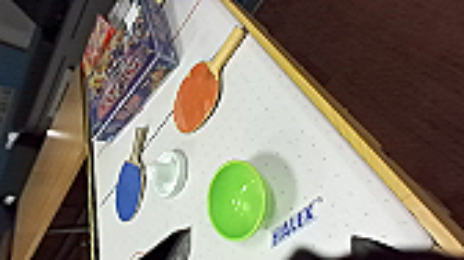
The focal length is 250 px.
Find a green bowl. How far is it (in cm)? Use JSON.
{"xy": [238, 200], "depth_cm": 39.6}
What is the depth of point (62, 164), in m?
1.335
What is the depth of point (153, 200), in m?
0.586
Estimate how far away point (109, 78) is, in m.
0.800
